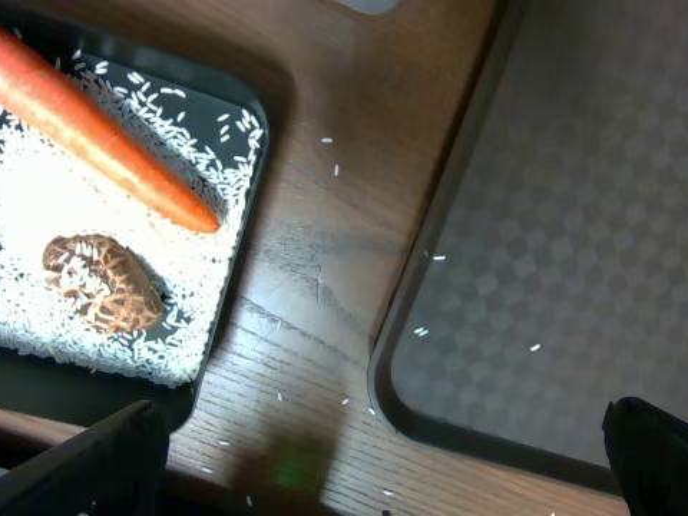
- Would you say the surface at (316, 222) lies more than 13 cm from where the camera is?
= yes
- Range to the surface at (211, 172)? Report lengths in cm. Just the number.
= 25.8
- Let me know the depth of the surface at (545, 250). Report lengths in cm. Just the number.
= 27.0
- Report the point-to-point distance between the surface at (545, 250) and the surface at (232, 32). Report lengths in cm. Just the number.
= 21.2
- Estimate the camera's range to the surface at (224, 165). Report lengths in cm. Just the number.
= 25.7
